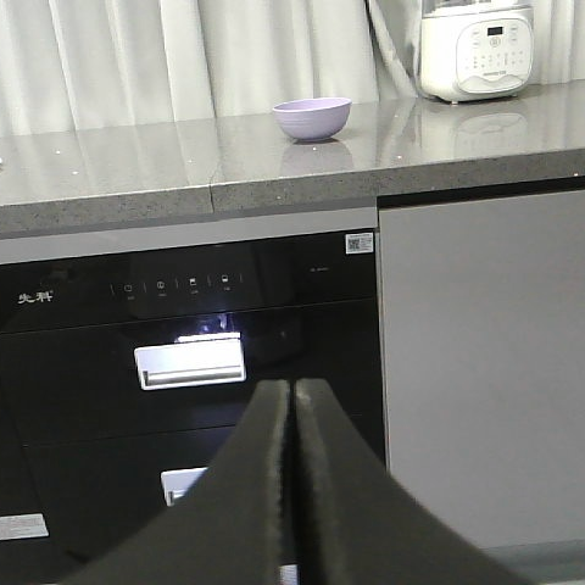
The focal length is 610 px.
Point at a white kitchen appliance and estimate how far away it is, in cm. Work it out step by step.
Position in the image: (477, 42)
Edge pixels: (421, 51), (531, 51)
Size in the image = 531 - 421 = 110 px
Physical size ≈ 21.8 cm
Depth = focal length * physical size / size in the image = 610 * 21.8 / 110 = 120.9 cm
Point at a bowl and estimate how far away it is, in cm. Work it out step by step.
Position in the image: (316, 118)
Edge pixels: (277, 119), (346, 119)
Size in the image = 346 - 277 = 69 px
Physical size ≈ 11.3 cm
Depth = focal length * physical size / size in the image = 610 * 11.3 / 69 = 99.9 cm
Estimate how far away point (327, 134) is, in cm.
99.6
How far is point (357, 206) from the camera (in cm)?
84.1
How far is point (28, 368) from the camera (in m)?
0.936
